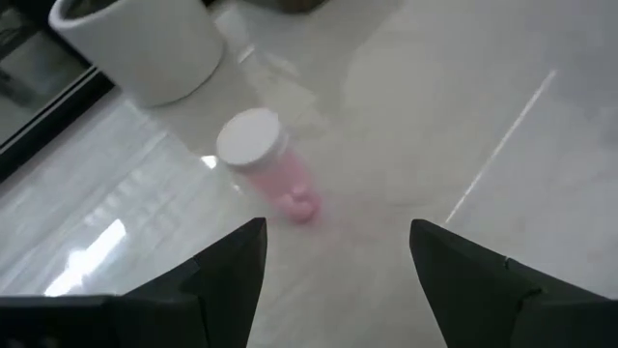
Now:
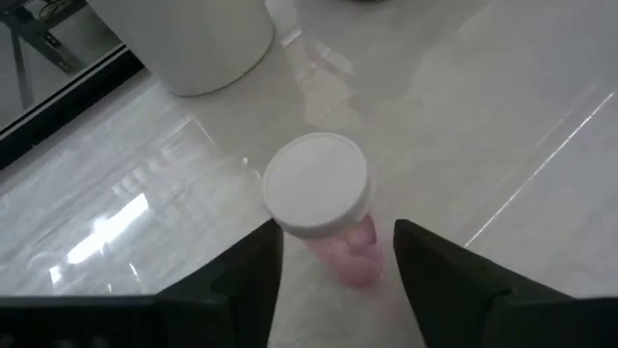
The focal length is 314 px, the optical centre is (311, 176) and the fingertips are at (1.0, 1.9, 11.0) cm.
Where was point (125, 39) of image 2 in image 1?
[95, 60]
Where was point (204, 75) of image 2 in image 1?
[168, 88]
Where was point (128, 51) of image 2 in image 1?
[100, 73]
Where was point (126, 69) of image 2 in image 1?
[96, 91]
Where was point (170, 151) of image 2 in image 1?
[142, 172]
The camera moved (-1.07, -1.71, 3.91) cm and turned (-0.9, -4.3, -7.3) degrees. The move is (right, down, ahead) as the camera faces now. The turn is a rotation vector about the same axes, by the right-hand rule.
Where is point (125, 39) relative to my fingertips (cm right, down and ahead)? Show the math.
Same point in image 1: (95, 60)
Lens distortion: small
Corrected for the turn = (95, 60) rotated by (0.9, 4.3, 7.3) degrees = (143, 36)
Disparity in x = 143 - 125 = 18 px
Pixels from centre = 143 - 311 = -168 px
Depth = (focal length × move right - pixels from centre × move ahead) / disparity = (314 × (-1.07) - (-168) × 3.91) / 18 = (-335.98 - (-656.88)) / 18 = 320.9 / 18 = 17.8 cm
Right of the camera ≈ -10.7 cm
Down from the camera ≈ -7.9 cm
Offset = (right, down, depth) - fingertips = (-10.7, -7.9, 17.8) - (1.0, 1.9, 11.0) = (-11.7, -9.8, 6.8) cm
Between the fingers? no
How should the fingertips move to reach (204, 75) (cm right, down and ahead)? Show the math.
Same point in image 1: (168, 88)
Lens distortion: small
Corrected for the turn = (168, 88) rotated by (0.9, 4.3, 7.3) degrees = (207, 70)
Disparity in y = 70 - 75 = -5 px, too small to triangulate
Depth ≈ 19.7 cm
Right of the camera = (x - centre x) × depth / focal length = (204 - 311) × 19.7 / 314 = -6.7 cm
Down from the camera = (y - centre y) × depth / focal length = (75 - 176) × 19.7 / 314 = -6.3 cm
Offset = (right, down, depth) - fingertips = (-6.7, -6.3, 19.7) - (1.0, 1.9, 11.0) = (-7.7, -8.2, 8.7) cm
Between the fingers? no
